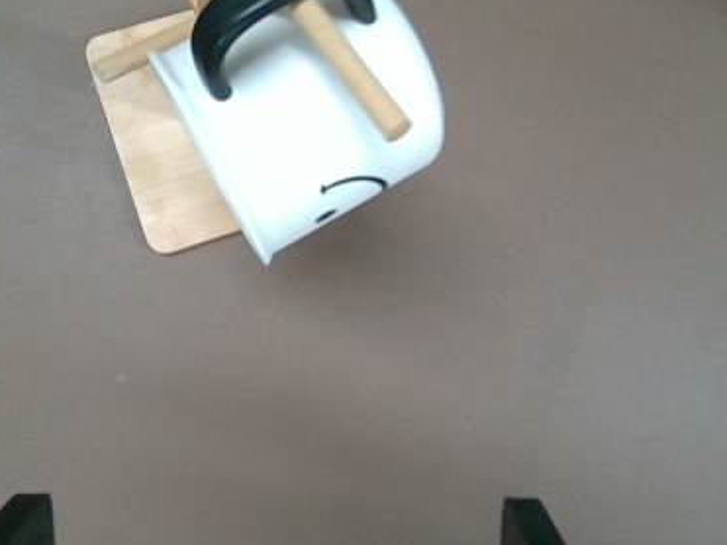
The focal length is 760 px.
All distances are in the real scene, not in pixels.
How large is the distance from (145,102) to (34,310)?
6.48 inches

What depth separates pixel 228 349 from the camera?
54.0cm

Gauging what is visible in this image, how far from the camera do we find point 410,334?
0.567 m

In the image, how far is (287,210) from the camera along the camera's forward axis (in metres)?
0.282

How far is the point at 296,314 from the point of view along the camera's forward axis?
0.551 m

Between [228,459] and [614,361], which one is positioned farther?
[614,361]

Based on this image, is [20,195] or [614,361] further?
[614,361]

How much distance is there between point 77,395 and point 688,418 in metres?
0.462

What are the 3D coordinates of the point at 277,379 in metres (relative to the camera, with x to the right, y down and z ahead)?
(-0.063, 0.077, 0.546)

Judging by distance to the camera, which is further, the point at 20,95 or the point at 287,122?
the point at 20,95

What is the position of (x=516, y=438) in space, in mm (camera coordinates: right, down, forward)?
(114, 124, 580)

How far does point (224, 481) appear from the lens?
53.7 centimetres

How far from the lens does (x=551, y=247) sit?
59.0cm

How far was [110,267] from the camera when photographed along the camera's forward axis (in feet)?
1.726

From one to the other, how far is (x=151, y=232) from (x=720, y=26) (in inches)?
18.92

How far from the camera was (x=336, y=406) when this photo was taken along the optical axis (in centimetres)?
55.4

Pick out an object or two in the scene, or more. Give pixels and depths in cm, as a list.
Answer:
- cup [314,130]: 26.8 cm

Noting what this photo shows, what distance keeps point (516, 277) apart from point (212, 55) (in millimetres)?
385
